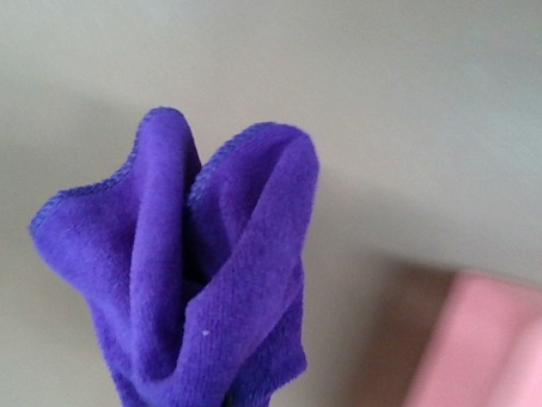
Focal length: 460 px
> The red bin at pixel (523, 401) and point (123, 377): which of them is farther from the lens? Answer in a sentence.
Given the red bin at pixel (523, 401) and point (123, 377), the farther one from the lens is the red bin at pixel (523, 401).
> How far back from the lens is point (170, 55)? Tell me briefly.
Point (170, 55) lies at roughly 30.2 centimeters from the camera.
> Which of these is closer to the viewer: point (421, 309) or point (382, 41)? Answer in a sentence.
Looking at point (421, 309) and point (382, 41), what sits nearer the lens is point (382, 41).
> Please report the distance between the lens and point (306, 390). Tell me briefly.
The distance between the lens and point (306, 390) is 36.8 centimeters.
